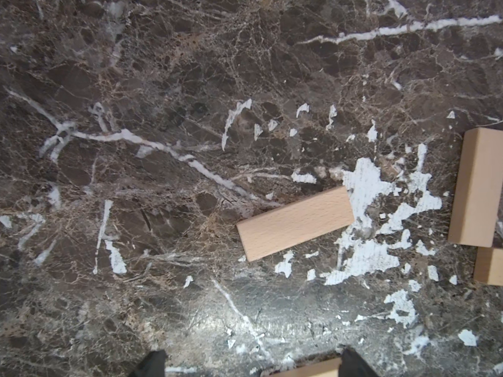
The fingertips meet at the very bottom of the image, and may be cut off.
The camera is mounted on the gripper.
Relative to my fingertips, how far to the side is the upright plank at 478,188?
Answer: 18.5 cm to the right
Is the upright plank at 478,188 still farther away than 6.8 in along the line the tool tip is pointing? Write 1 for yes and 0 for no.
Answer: 0
